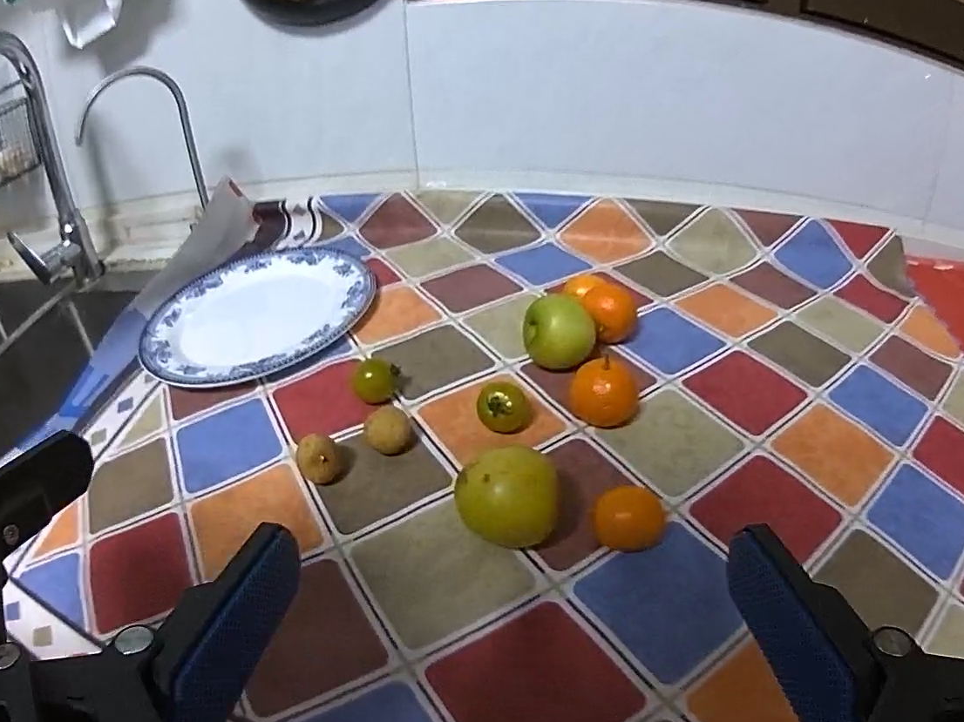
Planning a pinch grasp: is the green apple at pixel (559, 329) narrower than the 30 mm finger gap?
no

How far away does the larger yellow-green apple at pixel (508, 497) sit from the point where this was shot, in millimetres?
232 mm

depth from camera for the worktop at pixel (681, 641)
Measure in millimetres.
208 mm

